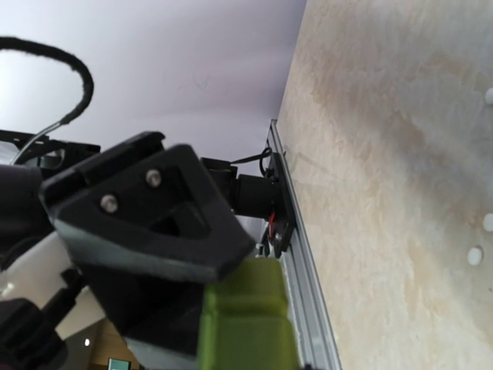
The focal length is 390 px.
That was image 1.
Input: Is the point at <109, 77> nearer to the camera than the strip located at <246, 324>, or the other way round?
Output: The strip located at <246, 324>.
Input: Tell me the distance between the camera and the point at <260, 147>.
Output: 81.0 cm.
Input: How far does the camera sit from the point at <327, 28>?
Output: 47.3 cm.
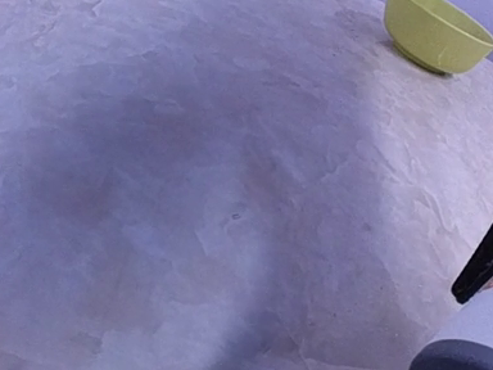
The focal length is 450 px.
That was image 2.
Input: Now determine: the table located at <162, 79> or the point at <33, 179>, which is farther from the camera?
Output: The table located at <162, 79>.
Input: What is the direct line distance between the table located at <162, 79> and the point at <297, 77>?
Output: 8.9 cm.
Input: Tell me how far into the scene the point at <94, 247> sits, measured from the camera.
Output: 13.9 cm.
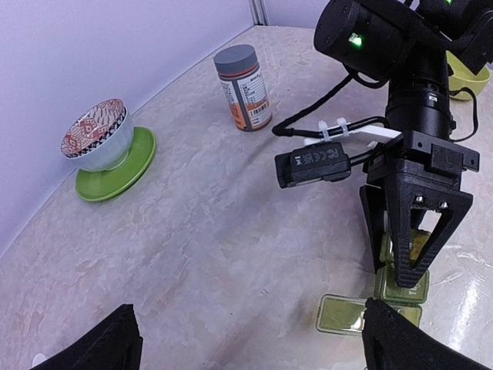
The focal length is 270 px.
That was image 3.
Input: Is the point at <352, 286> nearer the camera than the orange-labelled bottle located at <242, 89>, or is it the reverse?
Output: The point at <352, 286>.
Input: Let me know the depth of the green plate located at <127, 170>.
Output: 37.5 cm.
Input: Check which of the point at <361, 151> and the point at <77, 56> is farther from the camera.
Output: The point at <77, 56>.
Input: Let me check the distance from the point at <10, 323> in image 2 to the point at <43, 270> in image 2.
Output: 2.1 cm.
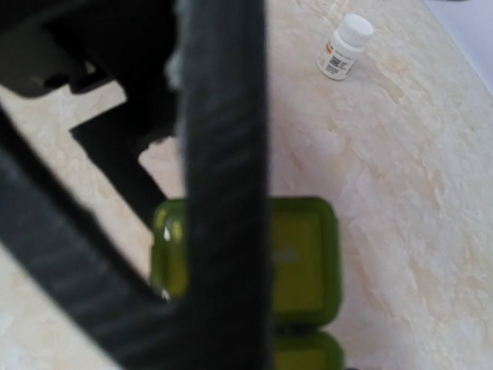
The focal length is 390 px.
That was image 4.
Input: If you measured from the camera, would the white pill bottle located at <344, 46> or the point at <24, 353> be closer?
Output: The point at <24, 353>.
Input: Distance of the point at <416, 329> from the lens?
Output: 25.8 cm.
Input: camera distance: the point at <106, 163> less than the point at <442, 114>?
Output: Yes.
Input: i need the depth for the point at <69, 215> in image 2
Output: 14.5 cm.
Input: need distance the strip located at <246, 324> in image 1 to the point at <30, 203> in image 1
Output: 16.6 cm.
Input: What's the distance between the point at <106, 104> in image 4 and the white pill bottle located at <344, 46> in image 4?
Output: 21.0 cm.
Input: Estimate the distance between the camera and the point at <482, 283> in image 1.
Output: 16.4 cm.
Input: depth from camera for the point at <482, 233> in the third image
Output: 19.9 cm.
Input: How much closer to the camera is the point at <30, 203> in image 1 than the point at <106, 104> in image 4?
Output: 6.9 cm.
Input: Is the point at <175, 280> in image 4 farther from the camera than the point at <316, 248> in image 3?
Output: No.
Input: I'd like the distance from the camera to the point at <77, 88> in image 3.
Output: 40.4 cm.
